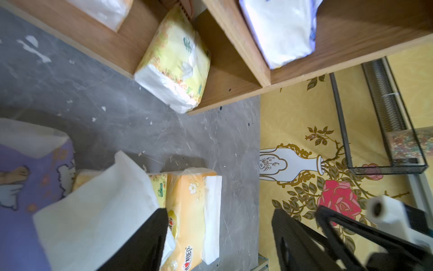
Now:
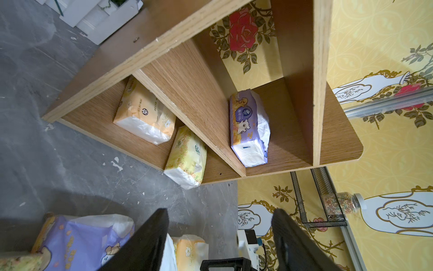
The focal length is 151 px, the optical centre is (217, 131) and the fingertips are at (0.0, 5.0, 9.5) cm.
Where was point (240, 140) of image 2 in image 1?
out of view
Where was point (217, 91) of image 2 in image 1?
out of view
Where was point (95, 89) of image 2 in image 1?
out of view
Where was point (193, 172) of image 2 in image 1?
[180, 79]
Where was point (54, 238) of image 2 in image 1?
out of view
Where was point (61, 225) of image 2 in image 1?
out of view
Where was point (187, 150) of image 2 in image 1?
[167, 40]
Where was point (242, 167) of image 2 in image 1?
[265, 68]
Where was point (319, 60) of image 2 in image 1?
out of view
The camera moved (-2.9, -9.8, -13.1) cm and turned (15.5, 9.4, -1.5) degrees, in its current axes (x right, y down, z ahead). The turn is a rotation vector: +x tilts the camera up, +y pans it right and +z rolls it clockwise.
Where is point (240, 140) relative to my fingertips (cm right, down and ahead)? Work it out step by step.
In image 1: out of view, so can't triangulate
Depth ≈ 28.4 cm
Right of the camera = (x - centre x) * depth / focal length = (240 - 217) * 28.4 / 151 = 4.3 cm
Down from the camera = (y - centre y) * depth / focal length = (140 - 131) * 28.4 / 151 = 1.7 cm
From the fingertips = (right, down, depth) - fingertips = (4.3, 1.7, 28.4) - (0.0, 5.0, 9.5) = (4.3, -3.3, 18.9) cm
Between the fingers? no
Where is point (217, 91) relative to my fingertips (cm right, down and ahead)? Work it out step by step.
In image 1: out of view, so can't triangulate
Depth ≈ 31.7 cm
Right of the camera ≈ -0.1 cm
Down from the camera ≈ -7.8 cm
From the fingertips = (right, down, depth) - fingertips = (-0.1, -7.8, 31.7) - (0.0, 5.0, 9.5) = (-0.1, -12.8, 22.2) cm
Between the fingers? no
